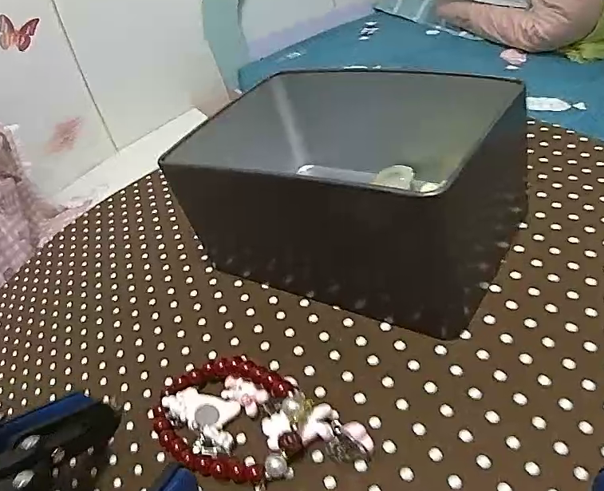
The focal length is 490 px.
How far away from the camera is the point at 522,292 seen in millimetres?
188

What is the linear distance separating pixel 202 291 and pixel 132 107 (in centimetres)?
130.4

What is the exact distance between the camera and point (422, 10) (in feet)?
4.494

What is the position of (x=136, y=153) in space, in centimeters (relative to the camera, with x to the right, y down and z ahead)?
(-47.8, -27.1, 134.5)

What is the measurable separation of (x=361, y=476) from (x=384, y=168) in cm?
17.3

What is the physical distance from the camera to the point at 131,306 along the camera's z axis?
265mm

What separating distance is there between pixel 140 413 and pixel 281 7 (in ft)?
4.809

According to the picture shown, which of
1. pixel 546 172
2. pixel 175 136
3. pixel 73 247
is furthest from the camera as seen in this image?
pixel 175 136

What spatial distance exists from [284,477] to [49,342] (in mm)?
188

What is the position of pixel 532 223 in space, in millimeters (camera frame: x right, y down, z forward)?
(108, -13, 216)

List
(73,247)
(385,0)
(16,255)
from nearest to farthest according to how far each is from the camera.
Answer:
(73,247) → (16,255) → (385,0)

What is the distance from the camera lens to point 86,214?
0.379 meters

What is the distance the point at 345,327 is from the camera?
0.668ft

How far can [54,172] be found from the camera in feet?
4.448

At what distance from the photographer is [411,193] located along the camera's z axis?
5.69 inches

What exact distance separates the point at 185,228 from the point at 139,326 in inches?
3.05

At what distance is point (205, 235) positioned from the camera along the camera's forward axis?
244mm

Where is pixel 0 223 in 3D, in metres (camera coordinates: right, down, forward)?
(-0.676, -0.077, 0.951)

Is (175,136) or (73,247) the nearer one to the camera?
(73,247)

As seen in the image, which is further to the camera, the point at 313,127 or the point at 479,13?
the point at 479,13

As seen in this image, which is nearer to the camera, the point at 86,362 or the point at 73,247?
the point at 86,362

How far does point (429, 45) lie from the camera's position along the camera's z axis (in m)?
1.221

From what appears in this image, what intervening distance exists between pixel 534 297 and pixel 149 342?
0.183 m
